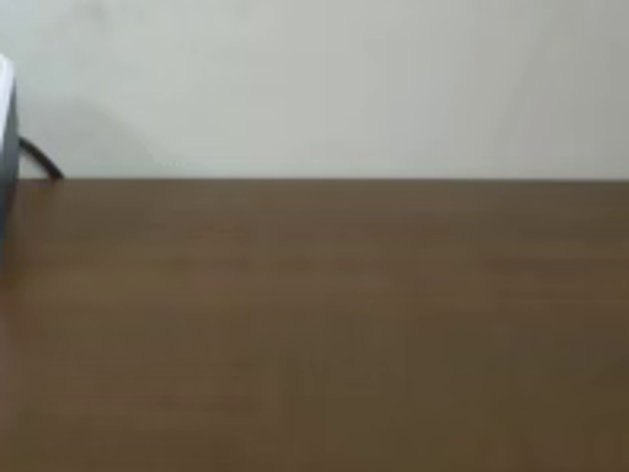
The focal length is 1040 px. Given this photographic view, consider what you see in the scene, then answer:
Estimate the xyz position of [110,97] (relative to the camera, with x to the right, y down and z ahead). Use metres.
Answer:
(-0.120, -0.083, 0.611)

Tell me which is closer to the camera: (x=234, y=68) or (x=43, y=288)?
(x=43, y=288)

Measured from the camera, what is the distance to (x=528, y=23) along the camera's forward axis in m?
0.614

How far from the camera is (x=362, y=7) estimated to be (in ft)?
1.975

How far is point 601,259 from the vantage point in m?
0.563

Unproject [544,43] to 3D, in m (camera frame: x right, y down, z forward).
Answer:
(0.118, -0.103, 0.619)

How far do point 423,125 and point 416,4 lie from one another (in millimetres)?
70

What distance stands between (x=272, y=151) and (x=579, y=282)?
189mm

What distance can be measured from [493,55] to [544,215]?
0.302 ft

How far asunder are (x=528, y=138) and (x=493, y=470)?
283 mm

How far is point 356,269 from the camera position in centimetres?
54.2

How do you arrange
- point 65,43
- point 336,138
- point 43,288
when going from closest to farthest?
point 43,288, point 65,43, point 336,138

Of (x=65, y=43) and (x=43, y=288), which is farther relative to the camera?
(x=65, y=43)

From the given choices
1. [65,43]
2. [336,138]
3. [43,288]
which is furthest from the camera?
[336,138]

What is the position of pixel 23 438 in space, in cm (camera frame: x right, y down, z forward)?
(-11.3, 8.0, 39.4)

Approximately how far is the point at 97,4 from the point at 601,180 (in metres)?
0.305

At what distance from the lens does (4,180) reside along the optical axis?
51.7 centimetres

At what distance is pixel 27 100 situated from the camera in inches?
23.91

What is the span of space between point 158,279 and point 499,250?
0.174 m

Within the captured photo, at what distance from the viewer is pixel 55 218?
0.576m

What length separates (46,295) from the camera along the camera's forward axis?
499 mm

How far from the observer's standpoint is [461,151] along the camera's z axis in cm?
64.4
